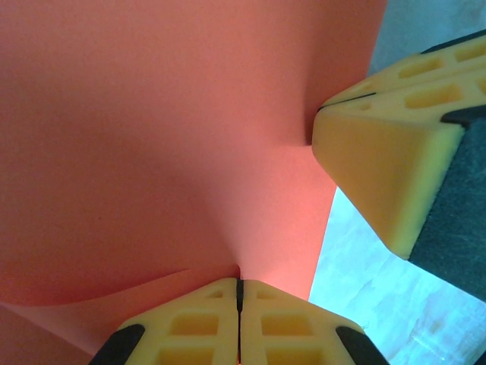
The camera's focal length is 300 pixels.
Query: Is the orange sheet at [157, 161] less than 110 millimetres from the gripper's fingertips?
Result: yes
